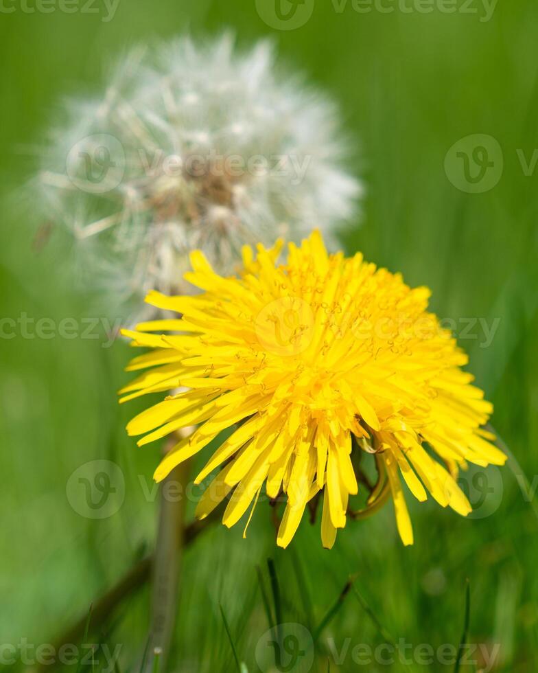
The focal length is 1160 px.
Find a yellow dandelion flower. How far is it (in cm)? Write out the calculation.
Position in the image: (309, 386)
Edges: (125, 334), (493, 438)
Size in the image = √((493 - 125)² + (438 - 334)²) = 382 px
Actual size ≈ 4.1 cm
Depth = focal length · actual size / size in the image = 1160 · 4.1 / 382 = 12.5 cm
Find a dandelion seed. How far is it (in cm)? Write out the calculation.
Position in the image: (193, 164)
Edges: (45, 202), (336, 126)
Size in the image = √((336 - 45)² + (202 - 126)²) = 301 px
Actual size ≈ 4.3 cm
Depth = focal length · actual size / size in the image = 1160 · 4.3 / 301 = 16.6 cm
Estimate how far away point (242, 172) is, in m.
0.163
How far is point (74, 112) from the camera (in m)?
0.174
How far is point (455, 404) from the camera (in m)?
0.132
